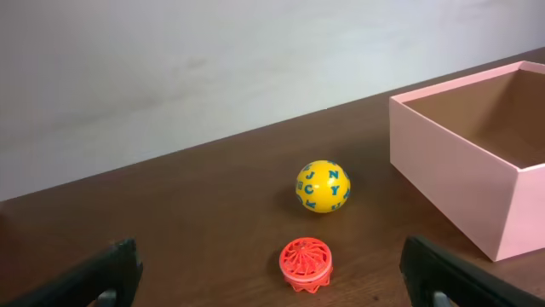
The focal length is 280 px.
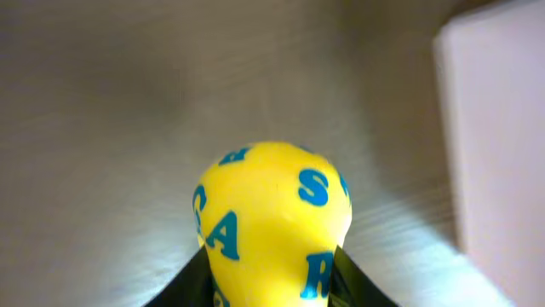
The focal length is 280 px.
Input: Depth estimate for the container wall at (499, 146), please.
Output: 19.4 cm
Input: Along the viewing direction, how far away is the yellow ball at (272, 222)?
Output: 7.3 cm
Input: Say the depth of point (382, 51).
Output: 18.1 cm
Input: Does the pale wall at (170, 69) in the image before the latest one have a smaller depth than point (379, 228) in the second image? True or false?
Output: false
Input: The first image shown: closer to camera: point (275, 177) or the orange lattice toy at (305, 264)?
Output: the orange lattice toy at (305, 264)
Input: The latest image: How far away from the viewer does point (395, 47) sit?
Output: 18.0 cm
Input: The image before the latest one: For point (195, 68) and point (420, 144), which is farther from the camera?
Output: point (195, 68)
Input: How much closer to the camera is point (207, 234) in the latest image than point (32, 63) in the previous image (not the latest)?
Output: 43.0 cm
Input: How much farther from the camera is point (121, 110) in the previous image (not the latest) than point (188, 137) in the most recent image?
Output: 37.9 cm
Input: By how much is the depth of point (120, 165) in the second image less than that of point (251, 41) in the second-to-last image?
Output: 35.6 cm
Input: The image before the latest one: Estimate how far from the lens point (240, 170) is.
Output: 49.6 cm
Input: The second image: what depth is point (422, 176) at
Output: 20.9 cm
